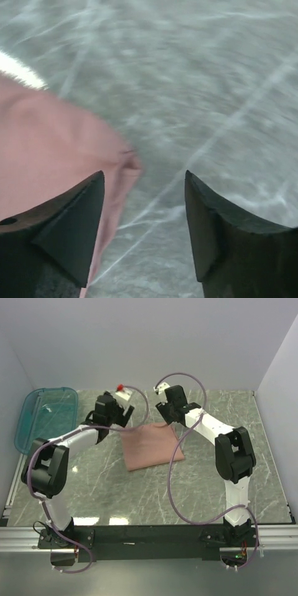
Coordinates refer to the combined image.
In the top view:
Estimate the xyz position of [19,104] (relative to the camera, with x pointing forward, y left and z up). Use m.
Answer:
(0.179, 0.095, 0.033)

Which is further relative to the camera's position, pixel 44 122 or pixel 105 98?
pixel 105 98

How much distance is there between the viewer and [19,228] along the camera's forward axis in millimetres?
65

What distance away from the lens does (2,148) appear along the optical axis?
0.182 metres

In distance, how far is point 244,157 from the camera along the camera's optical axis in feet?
0.895

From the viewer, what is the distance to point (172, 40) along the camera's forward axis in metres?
0.228

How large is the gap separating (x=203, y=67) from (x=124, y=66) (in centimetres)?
8.1

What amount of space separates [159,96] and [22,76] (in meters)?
0.117

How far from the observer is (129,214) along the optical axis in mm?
241

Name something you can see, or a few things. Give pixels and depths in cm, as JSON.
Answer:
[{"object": "t-shirt", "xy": [23, 156], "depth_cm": 19.1}]

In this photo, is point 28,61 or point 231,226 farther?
point 28,61

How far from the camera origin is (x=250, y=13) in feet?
0.815

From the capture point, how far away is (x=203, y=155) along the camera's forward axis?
10.09 inches

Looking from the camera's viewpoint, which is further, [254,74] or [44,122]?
[254,74]

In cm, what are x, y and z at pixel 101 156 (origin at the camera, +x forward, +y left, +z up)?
(21.5, 4.2, -0.7)

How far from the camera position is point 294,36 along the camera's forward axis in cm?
26.9

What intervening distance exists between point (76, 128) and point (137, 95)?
63 mm
